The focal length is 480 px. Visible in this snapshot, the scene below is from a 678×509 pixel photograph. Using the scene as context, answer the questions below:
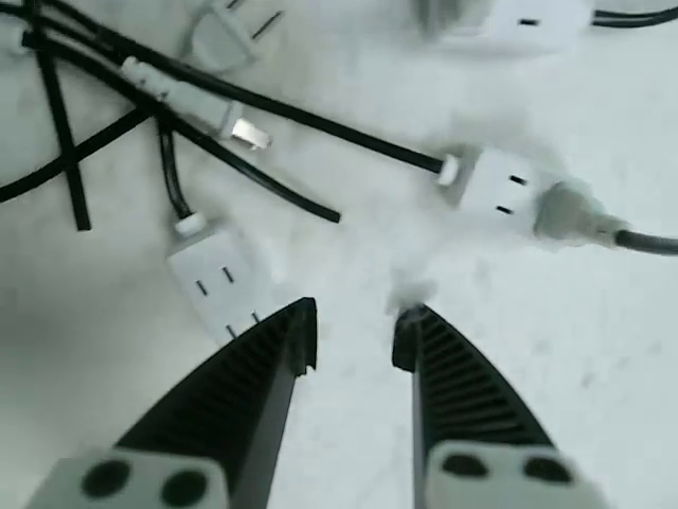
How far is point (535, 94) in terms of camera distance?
0.629 ft

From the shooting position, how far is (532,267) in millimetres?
212

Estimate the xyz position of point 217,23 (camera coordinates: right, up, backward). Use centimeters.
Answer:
(-4.2, 8.2, -17.7)

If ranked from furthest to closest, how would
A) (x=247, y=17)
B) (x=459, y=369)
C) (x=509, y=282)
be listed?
(x=509, y=282) > (x=247, y=17) > (x=459, y=369)

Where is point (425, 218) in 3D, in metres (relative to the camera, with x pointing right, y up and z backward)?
(0.039, 0.012, -0.205)

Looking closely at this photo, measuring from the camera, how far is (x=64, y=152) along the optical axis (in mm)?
189

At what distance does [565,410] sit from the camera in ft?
0.764

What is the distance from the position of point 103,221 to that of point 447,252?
14.8cm

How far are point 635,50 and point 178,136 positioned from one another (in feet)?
0.601

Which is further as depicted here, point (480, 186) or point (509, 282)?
point (509, 282)

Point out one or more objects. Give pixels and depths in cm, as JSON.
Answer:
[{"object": "loose plug", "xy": [202, 104], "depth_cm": 17.1}, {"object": "grey plug", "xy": [567, 216], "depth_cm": 17.5}]

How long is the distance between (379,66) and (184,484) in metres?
0.162

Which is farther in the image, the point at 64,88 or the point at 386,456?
the point at 386,456

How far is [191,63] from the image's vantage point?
18.8 cm

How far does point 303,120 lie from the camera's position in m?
0.187

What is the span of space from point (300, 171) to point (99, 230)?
3.55 inches

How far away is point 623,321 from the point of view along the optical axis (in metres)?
0.220

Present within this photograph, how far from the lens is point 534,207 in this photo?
187 millimetres
